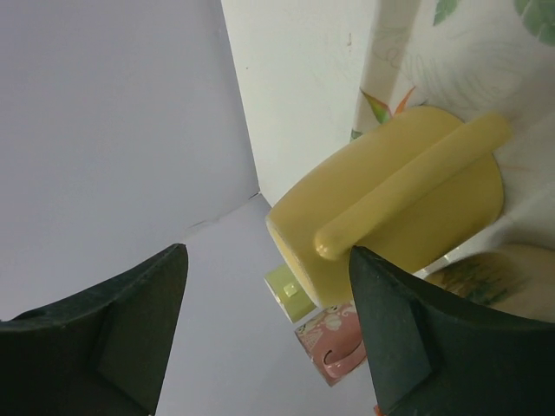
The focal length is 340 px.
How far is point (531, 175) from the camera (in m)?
0.145
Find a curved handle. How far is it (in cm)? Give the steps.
Pixel: (480, 136)
Opposite edges: (315, 249), (505, 119)
Size in the image = sqrt((505 - 315)^2 + (249 - 119)^2) = 230 px
True size: about 9.1 cm
Distance from the camera = focal length * true size / size in the image = 340 * 9.1 / 230 = 13.5 cm
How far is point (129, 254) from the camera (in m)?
0.727
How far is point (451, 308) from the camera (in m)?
0.076
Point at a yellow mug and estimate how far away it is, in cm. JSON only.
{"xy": [414, 186], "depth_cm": 13.3}
